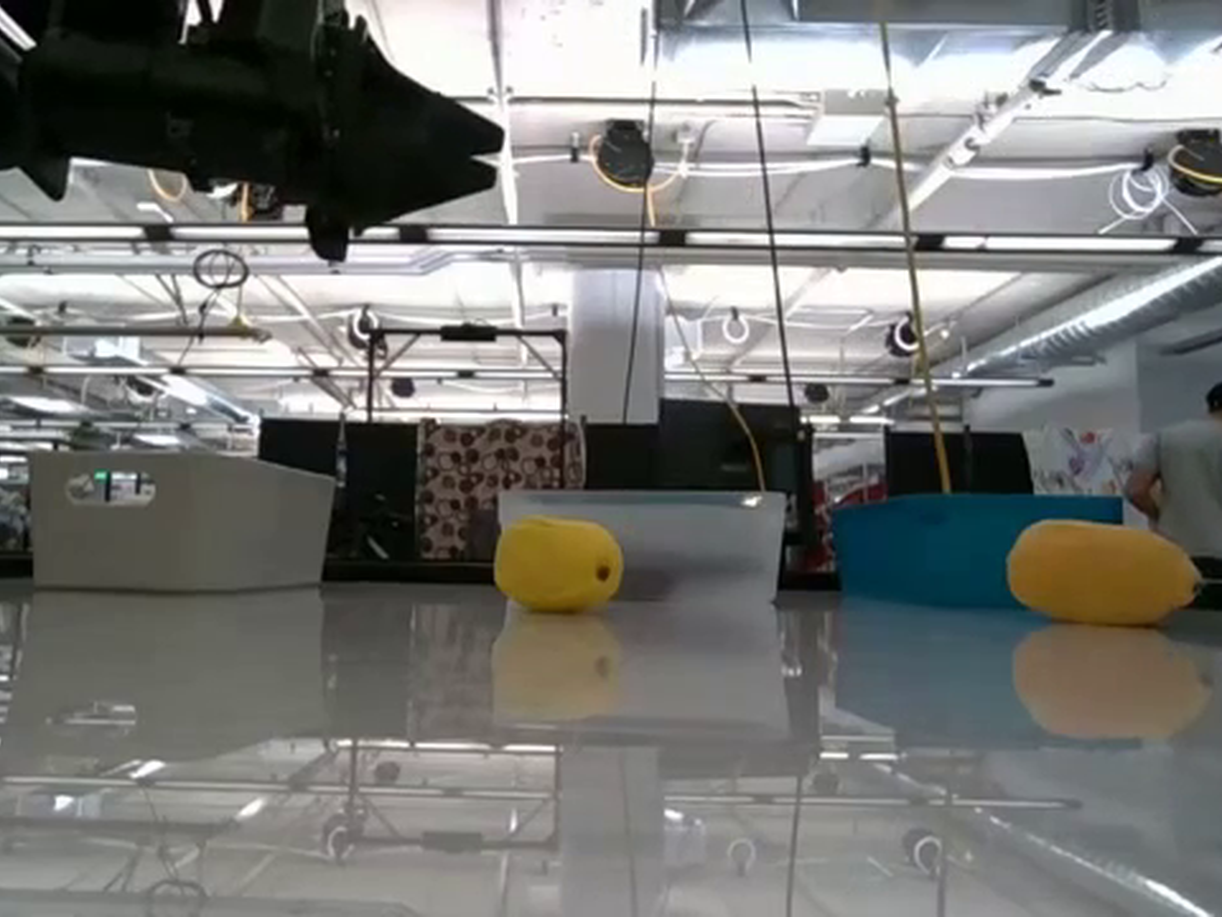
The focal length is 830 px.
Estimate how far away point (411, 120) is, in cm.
37.0
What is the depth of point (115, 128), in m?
0.368
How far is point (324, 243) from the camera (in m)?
0.451
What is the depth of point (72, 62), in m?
0.357
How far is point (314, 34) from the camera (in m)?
0.303
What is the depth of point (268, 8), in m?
0.303
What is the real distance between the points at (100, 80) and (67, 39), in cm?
2.4
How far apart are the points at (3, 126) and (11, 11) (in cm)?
5.0
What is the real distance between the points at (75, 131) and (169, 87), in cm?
4.8
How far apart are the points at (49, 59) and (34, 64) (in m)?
0.008
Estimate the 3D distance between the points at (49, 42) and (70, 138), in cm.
3.9
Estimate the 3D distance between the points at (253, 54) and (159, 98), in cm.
8.3
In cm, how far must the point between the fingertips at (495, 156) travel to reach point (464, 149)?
2.8
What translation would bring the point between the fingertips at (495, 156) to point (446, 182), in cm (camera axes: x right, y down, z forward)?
-2.5, 0.8, 1.4
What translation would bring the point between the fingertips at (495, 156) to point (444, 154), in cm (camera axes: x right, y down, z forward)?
-2.2, 0.8, -2.6
